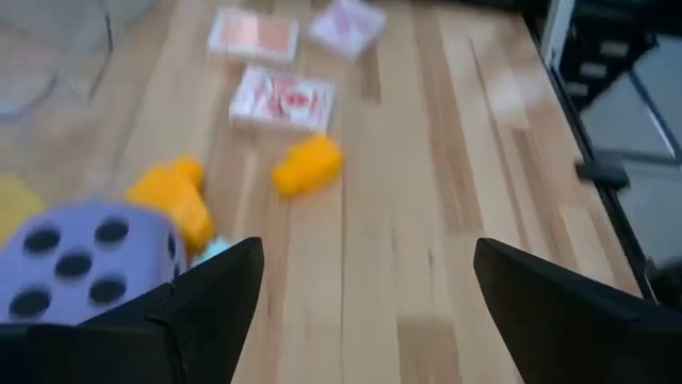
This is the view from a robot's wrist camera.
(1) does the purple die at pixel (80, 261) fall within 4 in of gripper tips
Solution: no
